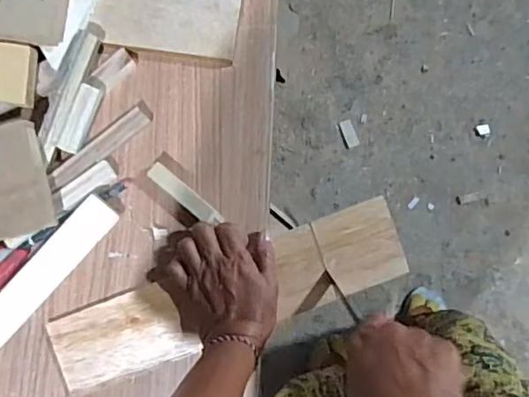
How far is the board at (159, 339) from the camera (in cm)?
49.8
